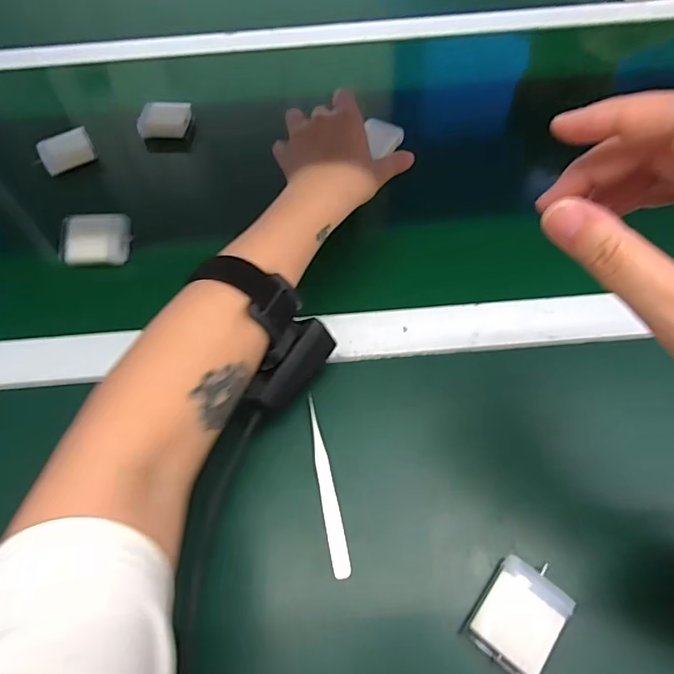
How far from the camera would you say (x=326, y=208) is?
1.111 ft

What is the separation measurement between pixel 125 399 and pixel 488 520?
0.757 feet

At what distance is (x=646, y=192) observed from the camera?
209mm

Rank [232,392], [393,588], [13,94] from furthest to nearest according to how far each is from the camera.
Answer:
[13,94] → [393,588] → [232,392]

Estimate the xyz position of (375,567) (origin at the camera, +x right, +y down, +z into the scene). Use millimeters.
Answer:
(24, 142, 313)

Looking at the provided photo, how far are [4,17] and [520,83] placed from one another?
94.3 cm

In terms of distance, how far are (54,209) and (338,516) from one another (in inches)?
66.34

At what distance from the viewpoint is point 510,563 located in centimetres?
29.5

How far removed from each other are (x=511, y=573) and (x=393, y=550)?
0.070 meters

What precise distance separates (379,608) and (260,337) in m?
0.176

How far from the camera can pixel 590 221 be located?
17.3 cm

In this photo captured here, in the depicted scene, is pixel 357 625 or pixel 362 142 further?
pixel 362 142

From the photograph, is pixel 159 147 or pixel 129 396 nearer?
pixel 129 396

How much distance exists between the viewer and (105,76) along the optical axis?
5.122 ft

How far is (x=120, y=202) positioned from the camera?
5.822 ft

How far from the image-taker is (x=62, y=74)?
4.948 feet

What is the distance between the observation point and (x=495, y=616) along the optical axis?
0.933 ft

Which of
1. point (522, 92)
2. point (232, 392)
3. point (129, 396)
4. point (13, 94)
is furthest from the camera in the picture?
point (13, 94)

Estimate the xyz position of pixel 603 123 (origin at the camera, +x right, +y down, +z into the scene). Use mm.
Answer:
(93, -75, 169)

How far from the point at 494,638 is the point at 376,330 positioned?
0.215m

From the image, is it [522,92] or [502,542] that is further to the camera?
[522,92]

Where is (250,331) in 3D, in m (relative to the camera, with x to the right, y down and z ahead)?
(-0.049, -0.004, 0.282)

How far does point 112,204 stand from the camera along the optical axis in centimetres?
176.6
